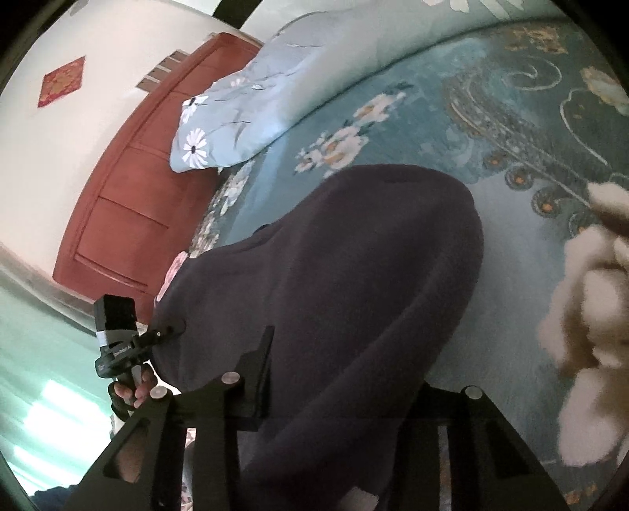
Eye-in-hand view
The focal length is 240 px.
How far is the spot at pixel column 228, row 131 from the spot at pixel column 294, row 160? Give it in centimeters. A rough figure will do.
Straight-line distance, the spot at pixel column 228, row 131 to the spot at pixel column 294, row 160: 45 cm.
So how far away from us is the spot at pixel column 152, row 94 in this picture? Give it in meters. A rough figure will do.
The spot at pixel column 152, row 94 sits 0.76 m from the camera.
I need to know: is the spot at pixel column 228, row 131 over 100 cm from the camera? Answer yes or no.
no
